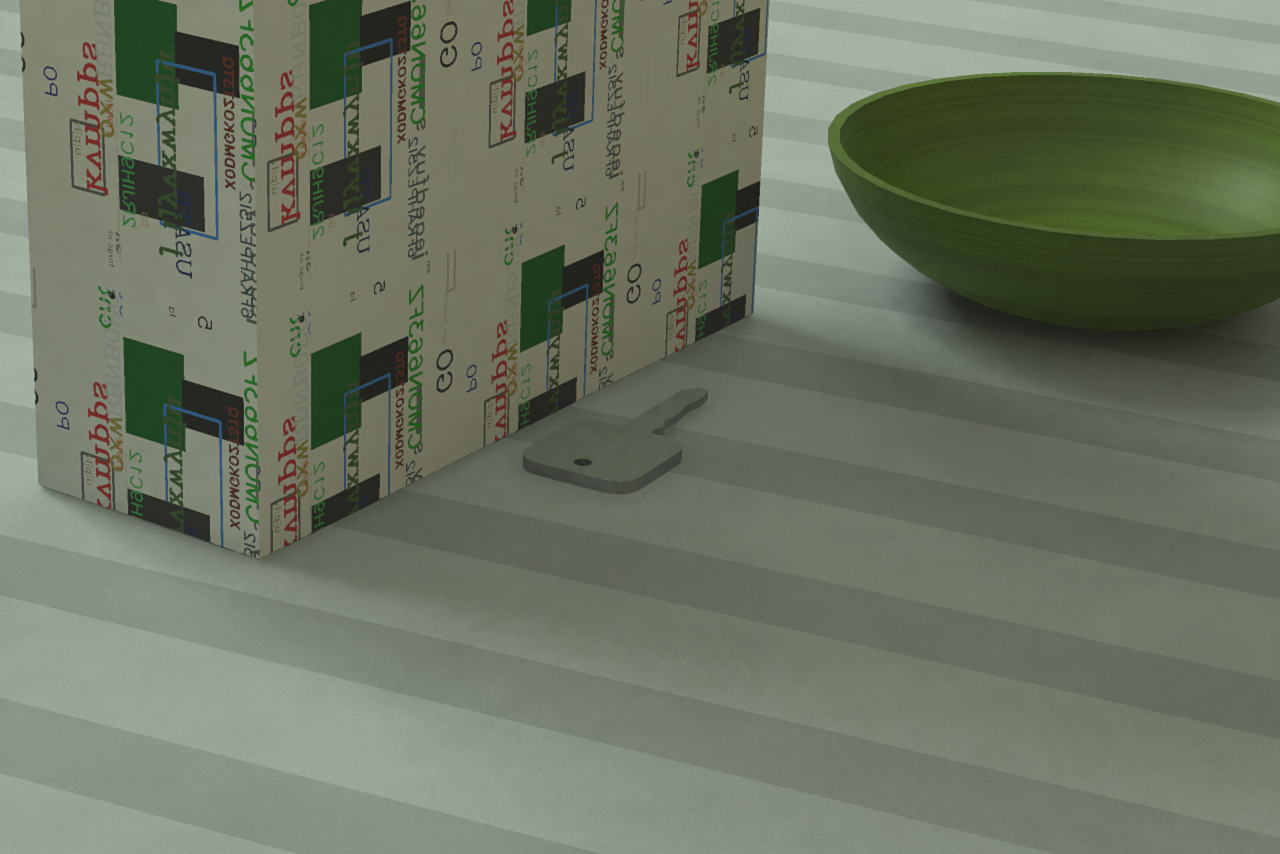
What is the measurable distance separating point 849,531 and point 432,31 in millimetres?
131

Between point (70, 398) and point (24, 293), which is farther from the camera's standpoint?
point (24, 293)

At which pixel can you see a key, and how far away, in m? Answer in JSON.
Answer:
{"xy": [614, 448], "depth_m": 0.683}

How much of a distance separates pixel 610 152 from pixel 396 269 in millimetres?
75

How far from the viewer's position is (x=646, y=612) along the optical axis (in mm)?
615

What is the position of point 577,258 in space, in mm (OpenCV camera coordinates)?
(-14, -36, 699)

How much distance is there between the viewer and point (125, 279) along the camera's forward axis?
62.8cm

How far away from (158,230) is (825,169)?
0.299 meters

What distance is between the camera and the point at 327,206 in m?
0.621

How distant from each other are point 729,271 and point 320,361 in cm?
15.2

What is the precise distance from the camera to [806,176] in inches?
34.37

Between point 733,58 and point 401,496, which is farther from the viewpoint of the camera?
point 733,58

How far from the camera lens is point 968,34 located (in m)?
1.015

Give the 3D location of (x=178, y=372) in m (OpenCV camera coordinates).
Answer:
(-0.090, -0.011, 0.627)

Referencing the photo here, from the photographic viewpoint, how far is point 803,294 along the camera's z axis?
785 mm

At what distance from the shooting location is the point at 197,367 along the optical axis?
624mm

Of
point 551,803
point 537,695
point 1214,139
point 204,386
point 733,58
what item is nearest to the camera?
point 551,803

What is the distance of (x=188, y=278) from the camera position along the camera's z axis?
61.8 cm
